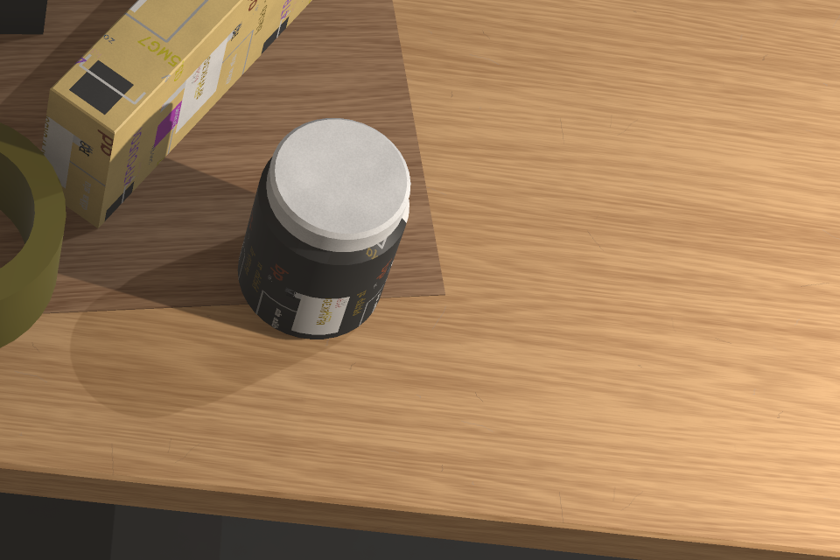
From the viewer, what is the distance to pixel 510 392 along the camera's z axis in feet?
4.356

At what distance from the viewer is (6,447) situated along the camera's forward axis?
1265 mm

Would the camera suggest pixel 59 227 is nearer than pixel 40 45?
Yes

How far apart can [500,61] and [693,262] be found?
0.144 metres

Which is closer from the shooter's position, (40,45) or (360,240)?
(360,240)

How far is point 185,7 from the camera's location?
1297 mm

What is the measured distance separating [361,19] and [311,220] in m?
0.208

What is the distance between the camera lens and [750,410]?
1348 millimetres

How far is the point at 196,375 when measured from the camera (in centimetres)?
130.1

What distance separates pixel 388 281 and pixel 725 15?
0.254 m

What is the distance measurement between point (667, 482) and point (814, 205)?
18.4 cm

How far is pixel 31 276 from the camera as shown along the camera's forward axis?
1.254 meters

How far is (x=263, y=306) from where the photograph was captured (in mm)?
1305

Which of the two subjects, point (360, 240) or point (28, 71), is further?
point (28, 71)

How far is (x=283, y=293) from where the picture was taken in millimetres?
1285

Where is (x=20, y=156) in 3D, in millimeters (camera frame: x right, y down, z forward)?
(-184, -57, 1284)

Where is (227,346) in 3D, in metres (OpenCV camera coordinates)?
(-0.090, 0.031, 1.311)
